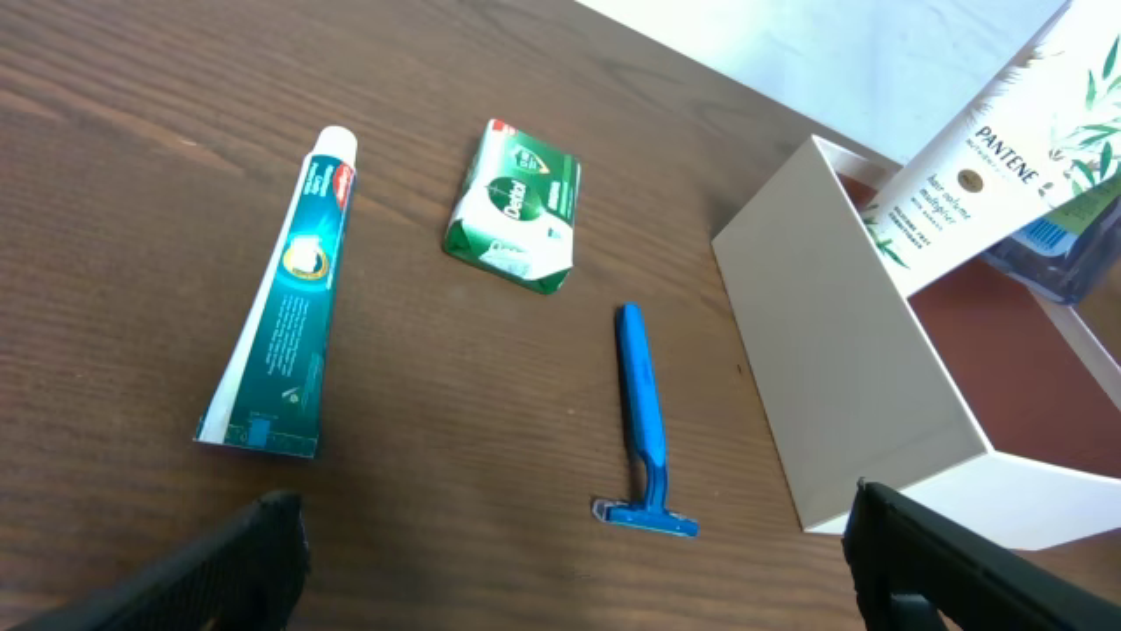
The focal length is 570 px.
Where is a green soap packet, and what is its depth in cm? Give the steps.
Pixel: (512, 225)
Opposite edges: (465, 184), (574, 228)
Apparent span = sqrt((574 - 465)^2 + (228 - 184)^2) = 118 px
Real span ≈ 5.5 cm
Distance = focal length * real span / apparent span = 570 * 5.5 / 118 = 26.6 cm
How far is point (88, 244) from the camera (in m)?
0.19
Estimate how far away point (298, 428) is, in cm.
18.3
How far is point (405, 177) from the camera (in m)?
0.28
